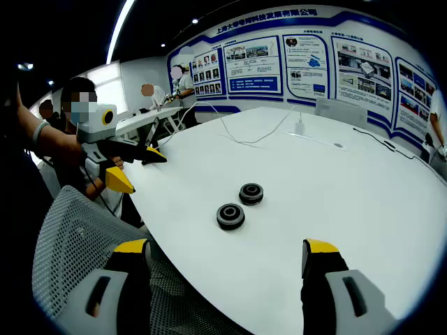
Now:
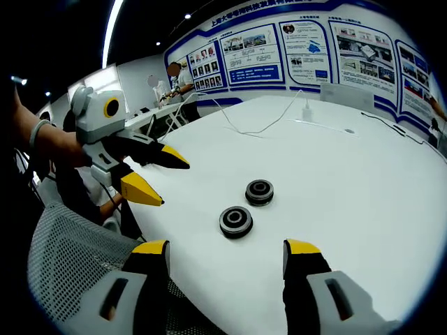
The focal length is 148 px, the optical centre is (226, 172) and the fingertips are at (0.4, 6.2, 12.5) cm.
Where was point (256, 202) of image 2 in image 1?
[248, 202]
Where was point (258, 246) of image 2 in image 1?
[249, 237]
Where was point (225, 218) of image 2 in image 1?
[222, 212]
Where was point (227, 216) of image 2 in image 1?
[223, 210]
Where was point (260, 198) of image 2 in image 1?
[252, 198]
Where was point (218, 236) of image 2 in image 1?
[214, 227]
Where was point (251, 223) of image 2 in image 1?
[243, 218]
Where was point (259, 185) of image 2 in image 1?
[251, 188]
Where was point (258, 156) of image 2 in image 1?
[251, 164]
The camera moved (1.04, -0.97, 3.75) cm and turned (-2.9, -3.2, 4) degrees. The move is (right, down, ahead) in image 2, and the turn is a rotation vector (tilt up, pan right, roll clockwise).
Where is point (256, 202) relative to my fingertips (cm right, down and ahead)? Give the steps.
Match in image 1: (248, 202)
Lens distortion: small
With the camera's turn undone = (248, 202) rotated by (2.9, 3.2, -4) degrees = (258, 193)
Parallax in y = 193 - 202 = -9 px, too small to triangulate
Depth ≈ 21.2 cm
Right of the camera ≈ 4.5 cm
Down from the camera ≈ 4.5 cm
From the fingertips = (right, down, depth) - fingertips = (4.5, 4.5, 21.2) - (0.4, 6.2, 12.5) = (4.1, -1.7, 8.7) cm
Is that point where the fingertips would close? no
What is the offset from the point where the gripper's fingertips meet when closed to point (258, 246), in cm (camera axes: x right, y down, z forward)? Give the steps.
Match in image 1: (249, 237)
Lens distortion: too large to triangulate
Depth ≈ 16.4 cm
Right of the camera ≈ 3.9 cm
Down from the camera ≈ 9.1 cm
From the fingertips = (right, down, depth) - fingertips = (3.9, 9.1, 16.4) - (0.4, 6.2, 12.5) = (3.5, 2.9, 3.9) cm
Is that point where the fingertips would close? no
